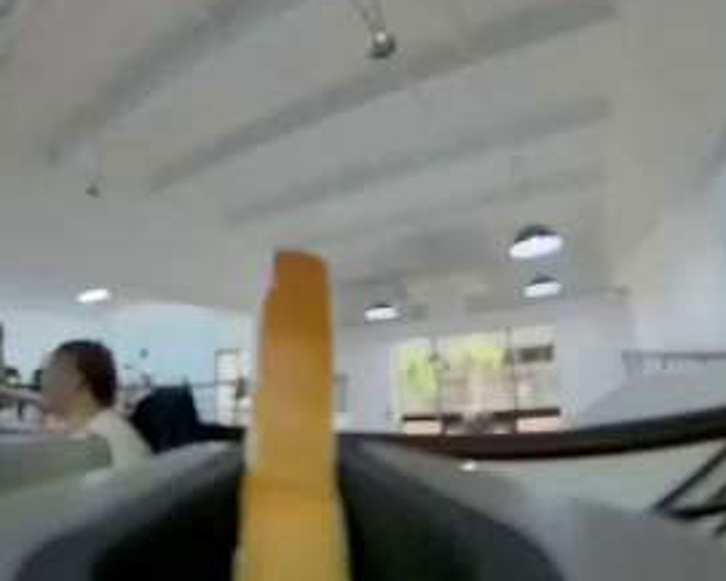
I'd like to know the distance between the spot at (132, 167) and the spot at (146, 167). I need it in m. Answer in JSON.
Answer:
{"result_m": 0.16}
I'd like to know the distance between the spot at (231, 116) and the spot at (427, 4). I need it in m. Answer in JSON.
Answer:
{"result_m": 2.07}
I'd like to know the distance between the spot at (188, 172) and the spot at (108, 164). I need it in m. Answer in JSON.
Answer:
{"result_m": 0.95}
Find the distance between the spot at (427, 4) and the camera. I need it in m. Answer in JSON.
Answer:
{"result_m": 2.57}
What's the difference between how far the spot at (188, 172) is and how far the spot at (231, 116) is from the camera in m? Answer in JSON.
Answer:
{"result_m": 0.67}
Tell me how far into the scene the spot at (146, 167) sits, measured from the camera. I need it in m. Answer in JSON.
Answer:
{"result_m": 4.08}
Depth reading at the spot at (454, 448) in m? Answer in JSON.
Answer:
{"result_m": 0.98}
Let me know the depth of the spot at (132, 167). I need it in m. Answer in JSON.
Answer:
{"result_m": 4.00}
